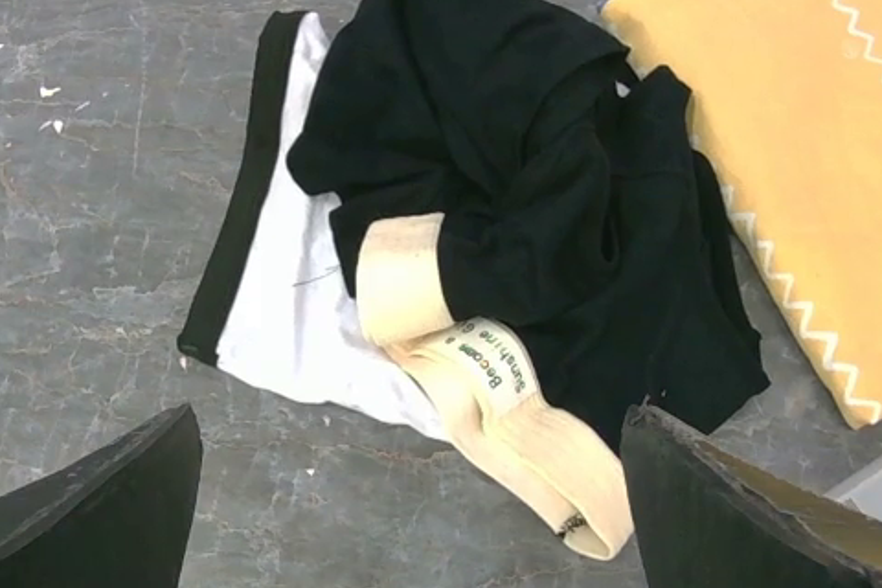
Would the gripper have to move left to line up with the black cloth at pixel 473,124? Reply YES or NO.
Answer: NO
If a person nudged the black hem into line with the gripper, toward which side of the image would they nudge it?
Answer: right
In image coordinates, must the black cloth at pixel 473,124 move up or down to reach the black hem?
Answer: up
